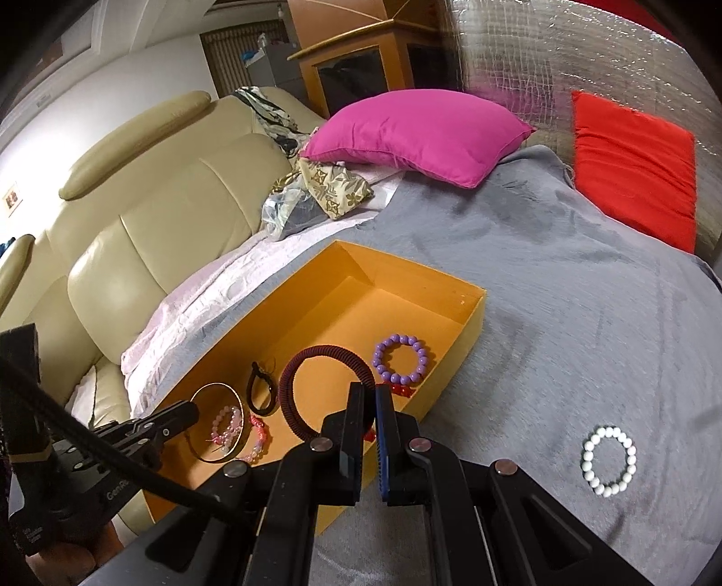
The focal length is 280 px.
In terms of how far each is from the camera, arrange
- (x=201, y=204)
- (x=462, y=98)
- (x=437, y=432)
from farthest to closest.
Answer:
(x=201, y=204) → (x=462, y=98) → (x=437, y=432)

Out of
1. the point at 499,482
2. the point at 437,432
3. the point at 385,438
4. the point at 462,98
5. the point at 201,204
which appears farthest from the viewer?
the point at 201,204

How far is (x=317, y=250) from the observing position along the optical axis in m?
0.436

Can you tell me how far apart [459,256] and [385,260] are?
0.130 meters

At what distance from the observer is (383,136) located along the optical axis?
0.377 meters

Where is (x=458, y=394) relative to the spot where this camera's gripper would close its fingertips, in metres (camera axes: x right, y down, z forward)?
(0.085, 0.034, 0.111)

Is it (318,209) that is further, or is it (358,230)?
(318,209)

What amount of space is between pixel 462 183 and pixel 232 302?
39.1 cm

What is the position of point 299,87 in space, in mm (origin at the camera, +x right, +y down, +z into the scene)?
(-245, -870, 755)

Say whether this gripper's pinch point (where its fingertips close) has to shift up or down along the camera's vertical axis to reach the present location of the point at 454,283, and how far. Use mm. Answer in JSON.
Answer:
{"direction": "up", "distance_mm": 69}

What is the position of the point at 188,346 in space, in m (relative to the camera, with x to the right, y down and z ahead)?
(-0.271, 0.044, 0.364)

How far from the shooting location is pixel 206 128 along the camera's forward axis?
537 millimetres

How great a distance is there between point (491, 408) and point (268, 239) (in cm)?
53.2

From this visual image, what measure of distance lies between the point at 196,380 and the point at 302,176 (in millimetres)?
482

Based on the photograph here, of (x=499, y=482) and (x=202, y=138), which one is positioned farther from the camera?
(x=202, y=138)

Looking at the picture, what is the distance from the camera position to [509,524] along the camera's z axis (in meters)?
0.041

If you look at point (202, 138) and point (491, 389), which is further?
point (202, 138)

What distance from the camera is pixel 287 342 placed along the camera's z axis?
0.322m

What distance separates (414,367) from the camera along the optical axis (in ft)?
0.860

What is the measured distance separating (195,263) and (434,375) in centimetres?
53.7

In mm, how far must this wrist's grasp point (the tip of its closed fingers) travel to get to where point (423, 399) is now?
89

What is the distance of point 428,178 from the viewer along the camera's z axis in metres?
0.465

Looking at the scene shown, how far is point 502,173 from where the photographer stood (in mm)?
408

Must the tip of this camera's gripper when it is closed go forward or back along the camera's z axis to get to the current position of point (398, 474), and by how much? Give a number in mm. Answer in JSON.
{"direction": "back", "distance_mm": 64}

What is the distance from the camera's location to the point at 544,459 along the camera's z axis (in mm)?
176

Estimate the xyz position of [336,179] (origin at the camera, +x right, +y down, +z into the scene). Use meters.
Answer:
(-0.059, -0.291, 0.531)

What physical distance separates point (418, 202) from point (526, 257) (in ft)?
0.718
